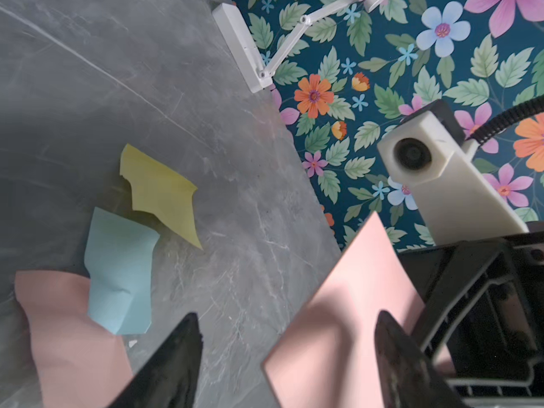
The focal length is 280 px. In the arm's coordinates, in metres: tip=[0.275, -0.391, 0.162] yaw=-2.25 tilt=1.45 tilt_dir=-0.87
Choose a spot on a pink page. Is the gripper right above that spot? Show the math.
Pink page: at (344, 305)
Going straight down, the gripper lands at: (293, 325)
Offset right in the picture ≈ 0.005 m
Offset up in the picture ≈ 0.004 m
Picture right, in the arm's axes = (cos(yaw), sin(yaw)) = (cos(-2.25), sin(-2.25)) = (-0.628, -0.778)
Picture up, in the arm's axes = (-sin(yaw), cos(yaw)) = (0.778, -0.628)
Move = offset right × picture right + offset up × picture up = 0.005 × (-0.628, -0.778) + 0.004 × (0.778, -0.628) = (0.000, -0.006) m
New position = tip + move = (0.275, -0.391) + (0.000, -0.006) = (0.275, -0.397) m
Length of the move = √(0.000² + (-0.006)²) = 0.006 m
Lined up (within 0.02 m)? 0.006 < 0.02, so yes
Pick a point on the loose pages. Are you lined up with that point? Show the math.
Loose pages: at (120, 273)
Going straight down, the gripper lands at: (293, 325)
Offset right in the picture ≈ 0.005 m (as if seen from straight overhead; perspective puts the point's pixel left of the landing spot)
Offset up in the picture ≈ 0.066 m
Picture right, in the arm's axes = (cos(yaw), sin(yaw)) = (cos(-2.25), sin(-2.25)) = (-0.628, -0.778)
Picture up, in the arm's axes = (-sin(yaw), cos(yaw)) = (0.778, -0.628)
Move = offset right × picture right + offset up × picture up = 0.005 × (-0.628, -0.778) + 0.066 × (0.778, -0.628) = (0.048, -0.045) m
New position = tip + move = (0.275, -0.391) + (0.048, -0.045) = (0.323, -0.436) m
Length of the move = √(0.048² + (-0.045)²) = 0.066 m
Lined up (within 0.02 m)? 0.066 ≥ 0.02, so no
